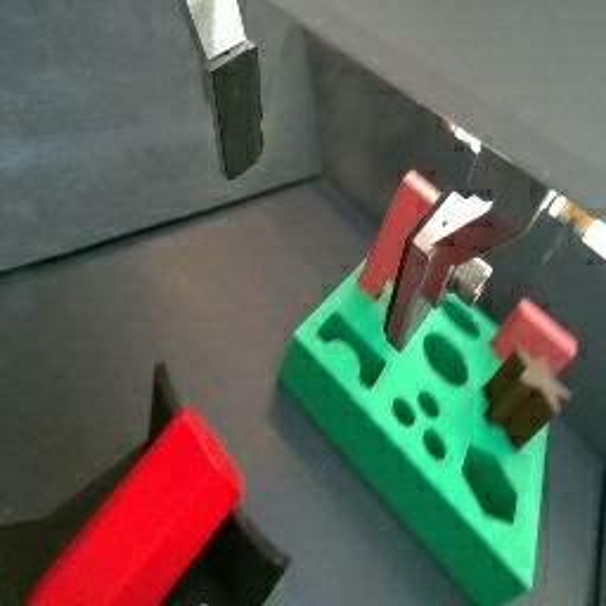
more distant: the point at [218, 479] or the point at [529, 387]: the point at [529, 387]
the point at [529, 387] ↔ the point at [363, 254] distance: 26.1 centimetres
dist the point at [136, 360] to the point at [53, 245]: 11.7 centimetres
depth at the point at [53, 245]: 33.5 centimetres
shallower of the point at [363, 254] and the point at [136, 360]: the point at [136, 360]
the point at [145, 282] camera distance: 36.5 centimetres
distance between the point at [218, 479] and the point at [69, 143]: 30.2 centimetres
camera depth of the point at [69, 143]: 34.8 centimetres
